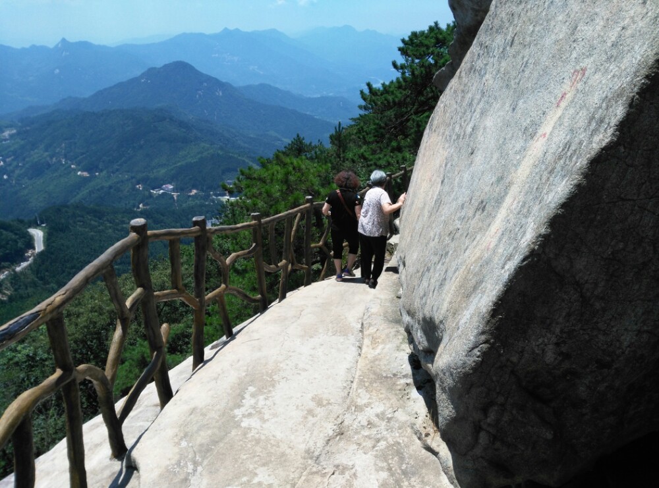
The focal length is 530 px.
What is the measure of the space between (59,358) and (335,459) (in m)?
1.79

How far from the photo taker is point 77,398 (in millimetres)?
3162

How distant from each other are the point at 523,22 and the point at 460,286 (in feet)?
5.65

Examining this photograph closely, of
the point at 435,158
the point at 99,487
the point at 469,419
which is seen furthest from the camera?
the point at 435,158

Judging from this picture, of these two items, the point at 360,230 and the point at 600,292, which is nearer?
the point at 600,292

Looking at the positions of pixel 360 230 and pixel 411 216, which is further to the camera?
pixel 360 230

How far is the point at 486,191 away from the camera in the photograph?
288cm

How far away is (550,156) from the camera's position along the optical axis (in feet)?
7.18

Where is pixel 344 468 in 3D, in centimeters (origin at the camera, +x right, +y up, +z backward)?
(9, -141, -333)

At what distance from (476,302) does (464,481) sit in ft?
3.56

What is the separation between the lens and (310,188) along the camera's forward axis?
46.5ft

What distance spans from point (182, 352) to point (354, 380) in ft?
77.5

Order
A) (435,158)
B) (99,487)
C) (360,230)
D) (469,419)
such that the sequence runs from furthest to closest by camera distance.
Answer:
(360,230) > (435,158) > (99,487) > (469,419)

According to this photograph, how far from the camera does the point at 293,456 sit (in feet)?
11.6

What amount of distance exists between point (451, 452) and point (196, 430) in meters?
1.85

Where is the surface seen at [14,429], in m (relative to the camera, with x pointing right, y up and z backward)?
(-1.51, -0.89, -2.54)

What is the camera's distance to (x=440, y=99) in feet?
18.8

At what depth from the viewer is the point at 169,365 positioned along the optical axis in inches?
842

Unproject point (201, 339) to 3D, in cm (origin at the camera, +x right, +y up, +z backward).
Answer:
(-126, -94, -523)

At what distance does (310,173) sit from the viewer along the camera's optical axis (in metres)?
14.2

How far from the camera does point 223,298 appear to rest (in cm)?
577

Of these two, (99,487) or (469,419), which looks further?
(99,487)

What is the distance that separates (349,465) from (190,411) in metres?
1.35
